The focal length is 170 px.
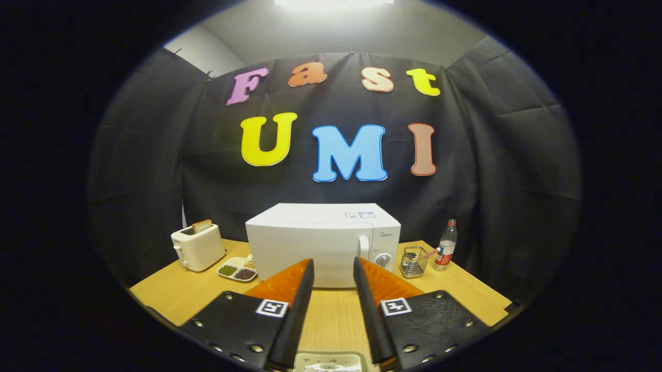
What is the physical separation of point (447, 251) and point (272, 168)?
0.829 metres

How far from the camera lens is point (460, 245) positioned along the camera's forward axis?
697 mm

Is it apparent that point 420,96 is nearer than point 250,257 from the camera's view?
No

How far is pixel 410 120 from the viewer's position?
2.342ft

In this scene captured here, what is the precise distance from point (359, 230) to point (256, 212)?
1.969 feet

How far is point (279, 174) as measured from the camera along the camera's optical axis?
77.2cm

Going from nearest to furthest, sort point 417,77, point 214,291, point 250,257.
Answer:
point 214,291, point 250,257, point 417,77

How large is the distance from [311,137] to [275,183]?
0.301 m

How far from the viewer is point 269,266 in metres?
0.402

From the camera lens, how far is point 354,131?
29.36 inches

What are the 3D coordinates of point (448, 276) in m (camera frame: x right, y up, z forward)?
(0.379, -0.323, 0.404)

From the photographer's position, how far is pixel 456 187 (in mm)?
695

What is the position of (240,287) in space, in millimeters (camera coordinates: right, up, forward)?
(-296, -339, 385)

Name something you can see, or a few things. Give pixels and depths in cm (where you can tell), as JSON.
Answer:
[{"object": "white box-shaped microwave", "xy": [310, 243], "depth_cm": 38.5}, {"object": "wire-mesh metal cup", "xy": [414, 262]}, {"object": "red label", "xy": [442, 260], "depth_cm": 44.3}, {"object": "light wooden table", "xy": [465, 292]}, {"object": "cream two-slot toaster", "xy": [198, 248], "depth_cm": 41.1}, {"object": "pale tray-like dish", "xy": [331, 361]}]

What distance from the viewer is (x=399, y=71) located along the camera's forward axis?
0.684 meters

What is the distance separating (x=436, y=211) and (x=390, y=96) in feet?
2.343

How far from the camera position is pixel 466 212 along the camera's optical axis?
26.48 inches

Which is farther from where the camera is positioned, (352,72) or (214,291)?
(352,72)
